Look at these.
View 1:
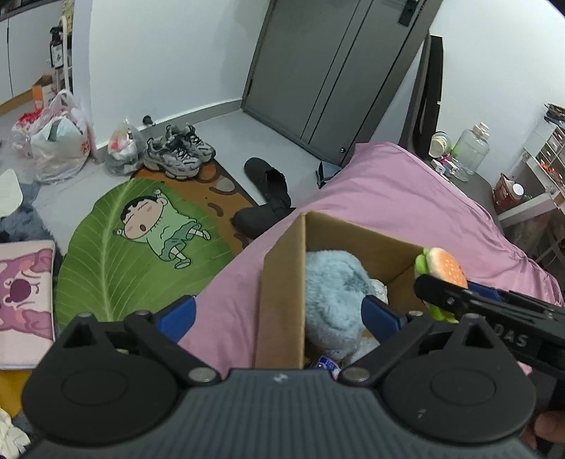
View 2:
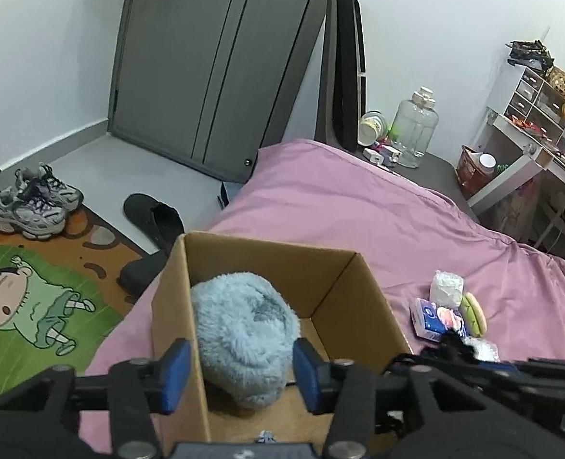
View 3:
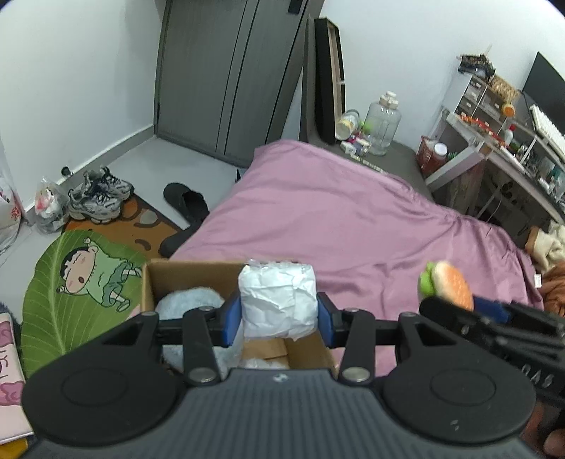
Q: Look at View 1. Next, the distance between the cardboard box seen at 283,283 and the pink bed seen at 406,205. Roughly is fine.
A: Close to 35cm.
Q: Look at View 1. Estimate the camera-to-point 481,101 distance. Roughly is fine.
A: It's 75cm away.
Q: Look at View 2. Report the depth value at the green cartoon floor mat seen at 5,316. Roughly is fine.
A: Somewhere near 65cm.
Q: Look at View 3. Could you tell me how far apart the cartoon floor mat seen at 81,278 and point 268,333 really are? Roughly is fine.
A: Best guess: 89cm.
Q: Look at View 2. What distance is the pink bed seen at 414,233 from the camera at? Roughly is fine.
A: Close to 56cm.
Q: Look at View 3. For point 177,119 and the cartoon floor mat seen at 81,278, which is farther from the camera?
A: That would be point 177,119.
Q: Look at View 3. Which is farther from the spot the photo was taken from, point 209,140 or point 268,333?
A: The more distant is point 209,140.
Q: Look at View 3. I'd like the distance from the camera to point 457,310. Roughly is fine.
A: Estimated at 13cm.
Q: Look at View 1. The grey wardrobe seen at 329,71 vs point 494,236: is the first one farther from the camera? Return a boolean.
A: true
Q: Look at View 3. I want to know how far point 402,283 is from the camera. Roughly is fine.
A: Around 41cm.
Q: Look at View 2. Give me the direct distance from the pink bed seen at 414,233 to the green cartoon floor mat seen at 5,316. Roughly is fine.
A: It comes to 90cm.
